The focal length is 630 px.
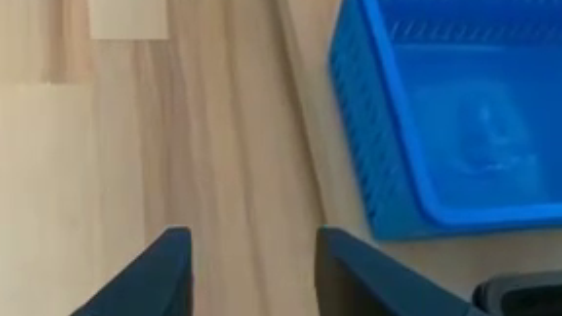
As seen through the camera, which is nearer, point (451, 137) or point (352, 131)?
point (352, 131)

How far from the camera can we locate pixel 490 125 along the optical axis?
296mm

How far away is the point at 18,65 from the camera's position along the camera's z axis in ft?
0.954

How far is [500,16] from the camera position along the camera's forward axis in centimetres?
29.4

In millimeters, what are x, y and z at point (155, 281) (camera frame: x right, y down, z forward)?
(-16, 16, 81)

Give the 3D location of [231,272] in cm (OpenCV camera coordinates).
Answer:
(-2.3, 5.1, 28.2)

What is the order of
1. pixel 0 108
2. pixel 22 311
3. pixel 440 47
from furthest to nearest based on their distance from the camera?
pixel 440 47, pixel 0 108, pixel 22 311

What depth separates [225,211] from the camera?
293 millimetres

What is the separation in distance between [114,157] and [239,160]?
6.0cm

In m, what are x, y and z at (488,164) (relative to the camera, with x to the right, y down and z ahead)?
(0.089, 0.003, 0.288)

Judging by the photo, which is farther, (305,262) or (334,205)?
(305,262)

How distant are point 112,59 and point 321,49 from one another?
10.3 centimetres

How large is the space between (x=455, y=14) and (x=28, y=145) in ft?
0.652

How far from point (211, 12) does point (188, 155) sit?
3.40 inches

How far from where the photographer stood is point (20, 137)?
277mm

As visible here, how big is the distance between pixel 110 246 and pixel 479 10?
0.192 m

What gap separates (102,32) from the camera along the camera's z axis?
313 millimetres

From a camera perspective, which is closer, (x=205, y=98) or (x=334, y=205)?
(x=334, y=205)

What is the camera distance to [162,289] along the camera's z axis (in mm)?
79

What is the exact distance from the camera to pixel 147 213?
0.281 meters

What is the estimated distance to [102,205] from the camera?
10.88 inches

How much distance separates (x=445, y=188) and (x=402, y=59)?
62 mm

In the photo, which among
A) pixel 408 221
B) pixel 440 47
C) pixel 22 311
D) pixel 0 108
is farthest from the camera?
pixel 440 47
